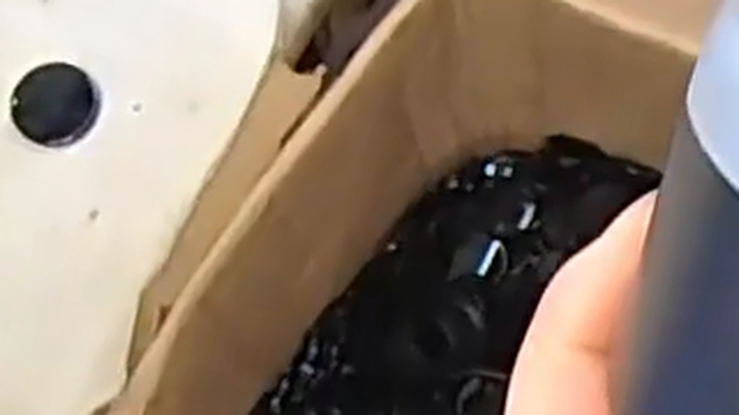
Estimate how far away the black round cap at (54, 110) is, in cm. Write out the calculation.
Edges: (9, 105), (100, 105)
Physical span ≈ 4.0 cm
Span in the image = 100 − 9 = 91 px
Focal length ≈ 1320 px
Depth = focal length × physical span / span in the image = 1320 × 4.0 / 91 = 58.0 cm
